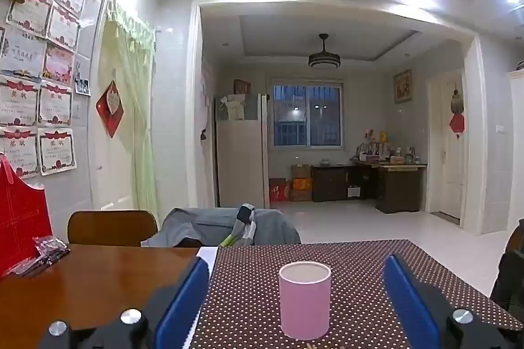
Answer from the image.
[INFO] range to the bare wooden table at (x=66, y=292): 444 mm
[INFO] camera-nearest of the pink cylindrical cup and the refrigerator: the pink cylindrical cup
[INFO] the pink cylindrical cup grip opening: 77 mm
